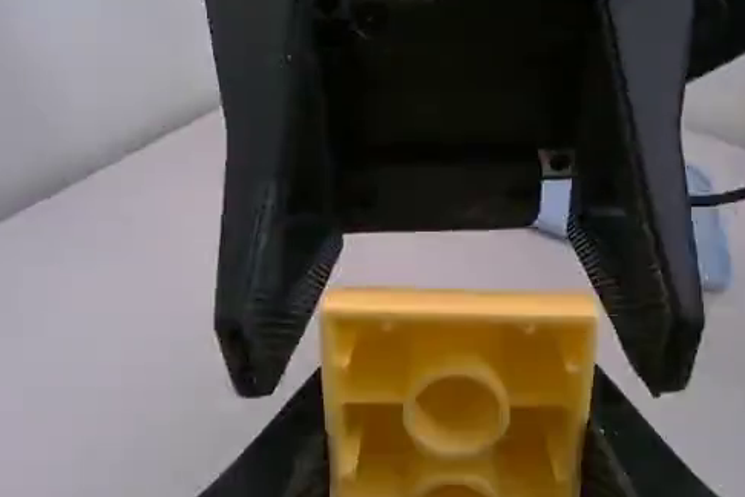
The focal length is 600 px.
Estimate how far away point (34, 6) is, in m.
0.410
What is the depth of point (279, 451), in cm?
6.4
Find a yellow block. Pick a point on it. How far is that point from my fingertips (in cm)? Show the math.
Where the fingertips would meet: at (456, 388), depth ≈ 9.5 cm
Yellow block: at (459, 373), depth ≈ 6.8 cm
Ahead = object depth − fingertip depth = 6.8 − 9.5 = -2.7 cm
Right of the fingertips ≈ 0.0 cm
Down from the fingertips ≈ -1.2 cm
Total distance = √(ahead² + right² + down²) = √((-2.7)² + 0.0² + (-1.2)²) = 3.0 cm
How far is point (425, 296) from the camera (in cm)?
7.0
